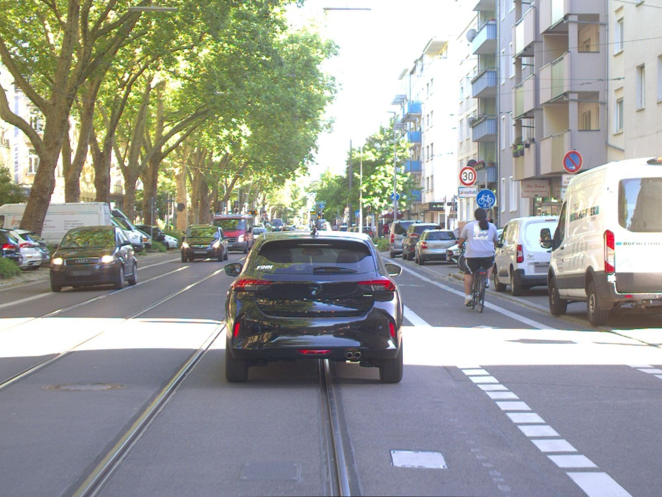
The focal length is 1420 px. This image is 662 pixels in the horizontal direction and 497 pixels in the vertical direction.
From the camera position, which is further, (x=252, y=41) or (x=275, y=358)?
(x=252, y=41)

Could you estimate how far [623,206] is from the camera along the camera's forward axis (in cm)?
2098

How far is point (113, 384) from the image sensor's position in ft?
44.4

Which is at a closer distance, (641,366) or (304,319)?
(304,319)

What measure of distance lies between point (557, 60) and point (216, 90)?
22949mm

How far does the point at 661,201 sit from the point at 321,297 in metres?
9.66

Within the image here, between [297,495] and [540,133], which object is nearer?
[297,495]

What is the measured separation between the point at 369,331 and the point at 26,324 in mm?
9953

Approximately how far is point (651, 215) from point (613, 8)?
3150 centimetres

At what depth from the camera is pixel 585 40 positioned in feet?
167

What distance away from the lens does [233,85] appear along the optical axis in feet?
242

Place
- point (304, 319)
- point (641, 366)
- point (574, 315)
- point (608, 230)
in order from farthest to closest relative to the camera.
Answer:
point (574, 315) → point (608, 230) → point (641, 366) → point (304, 319)

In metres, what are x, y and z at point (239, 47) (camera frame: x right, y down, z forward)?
(-4.54, -9.88, 70.36)

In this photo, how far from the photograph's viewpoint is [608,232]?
2589 cm

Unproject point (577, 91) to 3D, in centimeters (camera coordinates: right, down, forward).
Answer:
(894, -565, 5124)

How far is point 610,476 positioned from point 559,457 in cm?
73

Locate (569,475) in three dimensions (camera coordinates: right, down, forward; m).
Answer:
(1.51, 1.43, 8.98)

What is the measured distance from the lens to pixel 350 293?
42.0 feet

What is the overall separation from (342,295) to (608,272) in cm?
966

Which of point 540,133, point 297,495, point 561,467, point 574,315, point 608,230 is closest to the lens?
point 297,495

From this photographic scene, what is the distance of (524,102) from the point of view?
73555mm

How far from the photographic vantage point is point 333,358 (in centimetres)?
1262

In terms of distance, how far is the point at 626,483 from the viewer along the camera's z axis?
869 centimetres
